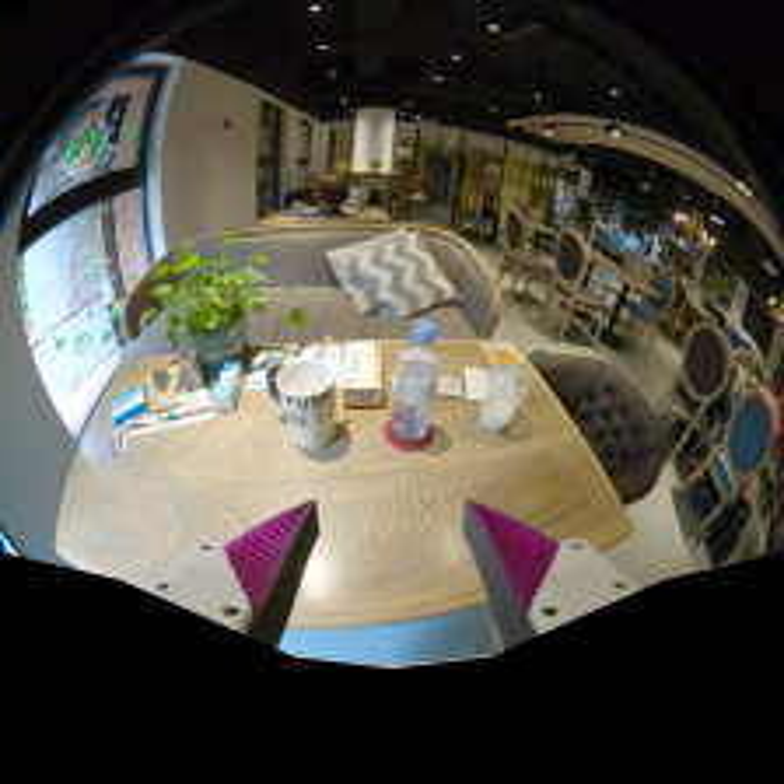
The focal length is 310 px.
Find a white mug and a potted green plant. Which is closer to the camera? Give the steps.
White mug: at (309, 400), depth: about 42.3 cm
Potted green plant: at (211, 302), depth: about 50.8 cm
Compare the depths: 42.3 < 50.8
Closer to the camera: white mug
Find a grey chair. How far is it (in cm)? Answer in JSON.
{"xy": [614, 414], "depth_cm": 82.2}
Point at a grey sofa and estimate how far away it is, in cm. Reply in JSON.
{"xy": [295, 260], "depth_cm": 142.1}
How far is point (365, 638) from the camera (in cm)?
28.9
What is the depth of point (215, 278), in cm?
50.6
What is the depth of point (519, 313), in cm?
276.7
